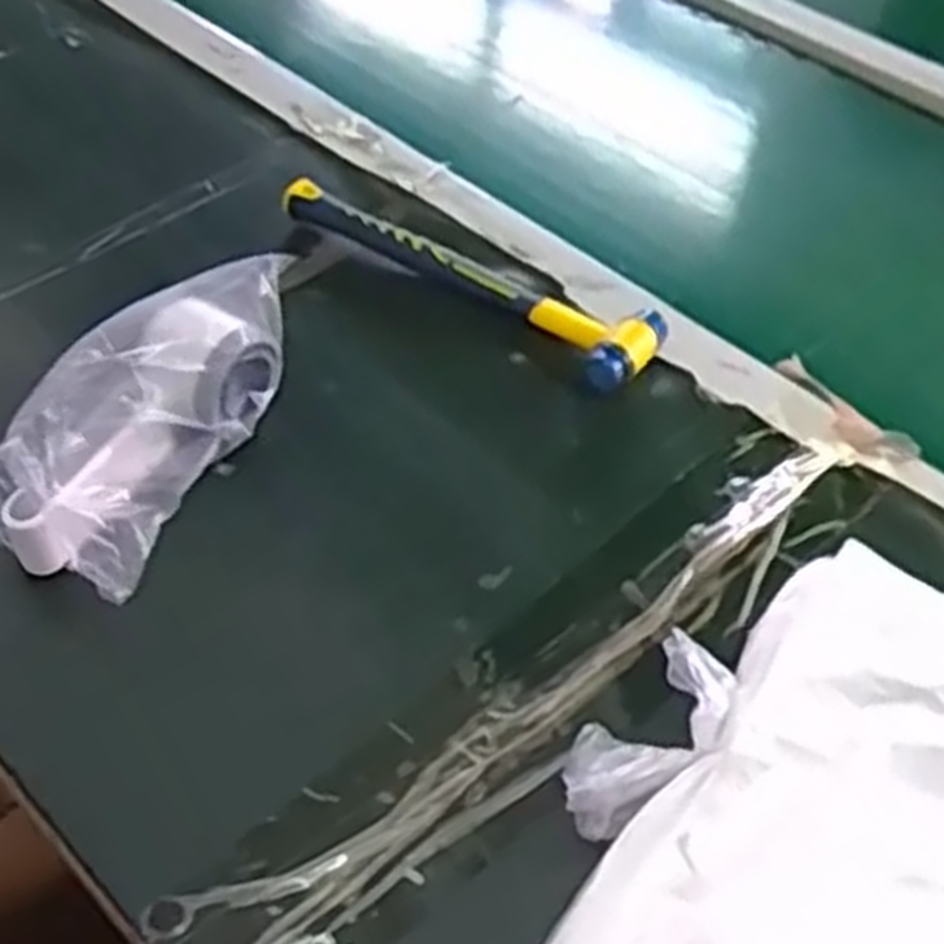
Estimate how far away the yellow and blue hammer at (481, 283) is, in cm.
70.4
